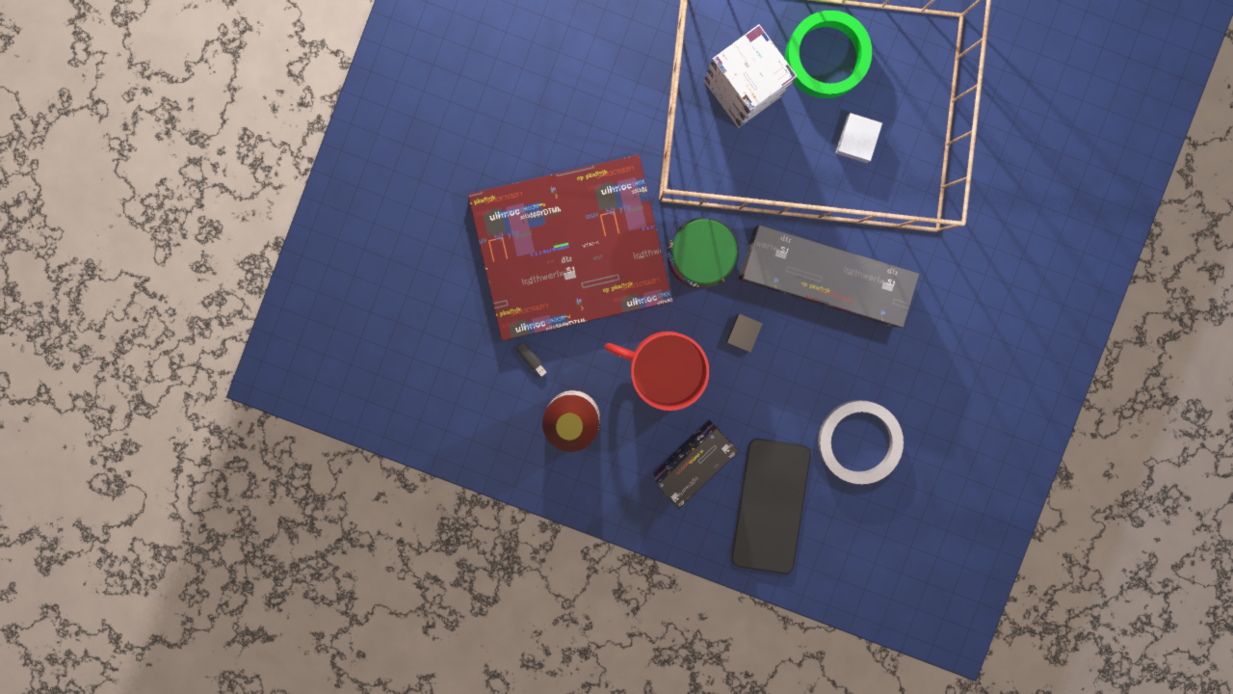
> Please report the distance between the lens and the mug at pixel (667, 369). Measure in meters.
2.21 meters
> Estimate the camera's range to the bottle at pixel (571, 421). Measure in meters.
2.03 meters
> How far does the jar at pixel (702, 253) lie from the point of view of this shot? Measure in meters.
2.09 meters
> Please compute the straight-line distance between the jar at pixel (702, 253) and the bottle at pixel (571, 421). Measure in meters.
0.26 meters
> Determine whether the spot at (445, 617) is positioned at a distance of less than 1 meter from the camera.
No
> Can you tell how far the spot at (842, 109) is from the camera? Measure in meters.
2.21 meters
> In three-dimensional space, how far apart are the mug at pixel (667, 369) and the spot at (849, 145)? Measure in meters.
0.35 meters
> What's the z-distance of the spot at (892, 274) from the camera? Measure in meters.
2.13 meters
